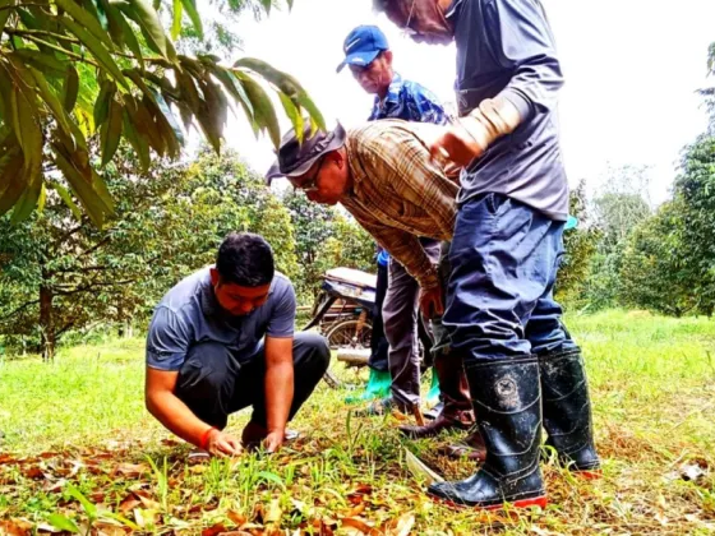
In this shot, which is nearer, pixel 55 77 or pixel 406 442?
pixel 55 77

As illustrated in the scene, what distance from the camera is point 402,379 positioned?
2.65m

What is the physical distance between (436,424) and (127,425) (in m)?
1.59

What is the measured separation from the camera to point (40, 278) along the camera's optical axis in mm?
8368

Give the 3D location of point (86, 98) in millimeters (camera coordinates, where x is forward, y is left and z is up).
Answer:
(1624, 702, 438)

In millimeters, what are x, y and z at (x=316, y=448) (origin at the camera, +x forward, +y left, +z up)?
(1896, 125, -546)

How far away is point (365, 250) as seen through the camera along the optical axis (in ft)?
46.7

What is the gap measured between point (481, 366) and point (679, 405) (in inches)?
70.5

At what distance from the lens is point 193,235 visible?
372 inches

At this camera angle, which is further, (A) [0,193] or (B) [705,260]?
(B) [705,260]

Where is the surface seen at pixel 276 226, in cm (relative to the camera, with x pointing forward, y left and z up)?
(1316, 170, 87)

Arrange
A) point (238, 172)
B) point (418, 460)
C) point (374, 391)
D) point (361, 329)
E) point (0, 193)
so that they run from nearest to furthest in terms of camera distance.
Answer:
point (0, 193), point (418, 460), point (374, 391), point (361, 329), point (238, 172)

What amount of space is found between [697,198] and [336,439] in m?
10.9

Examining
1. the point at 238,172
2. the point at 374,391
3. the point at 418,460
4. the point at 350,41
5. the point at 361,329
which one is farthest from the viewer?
the point at 238,172

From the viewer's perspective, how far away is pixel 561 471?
60.4 inches

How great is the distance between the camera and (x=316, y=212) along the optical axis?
57.0 ft

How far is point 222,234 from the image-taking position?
1091cm

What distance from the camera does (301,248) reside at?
16875 mm

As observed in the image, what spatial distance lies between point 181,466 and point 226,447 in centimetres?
22

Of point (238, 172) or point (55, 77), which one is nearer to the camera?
point (55, 77)

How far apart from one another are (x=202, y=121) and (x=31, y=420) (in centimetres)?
262

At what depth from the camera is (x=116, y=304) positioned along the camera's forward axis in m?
9.12

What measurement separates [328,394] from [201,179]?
7046 mm
